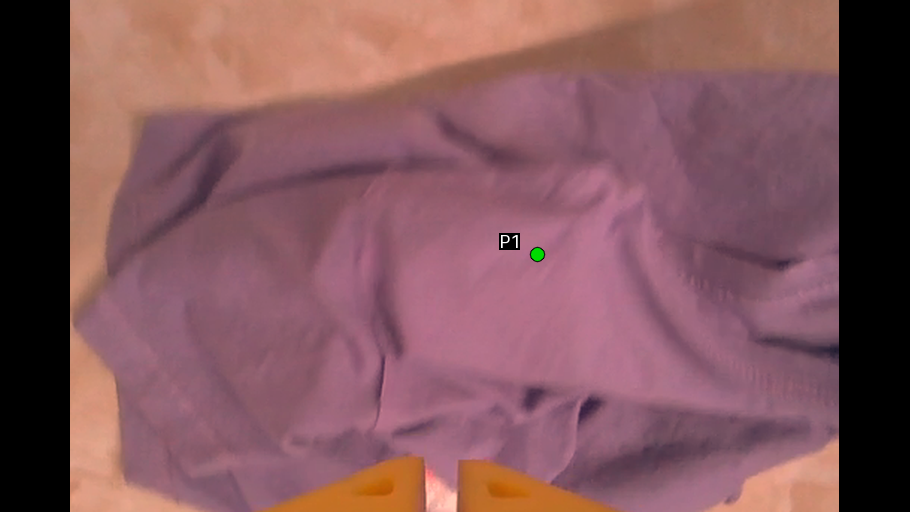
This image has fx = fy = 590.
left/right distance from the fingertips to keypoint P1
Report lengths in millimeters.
right by 43 mm

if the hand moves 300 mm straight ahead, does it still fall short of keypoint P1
no

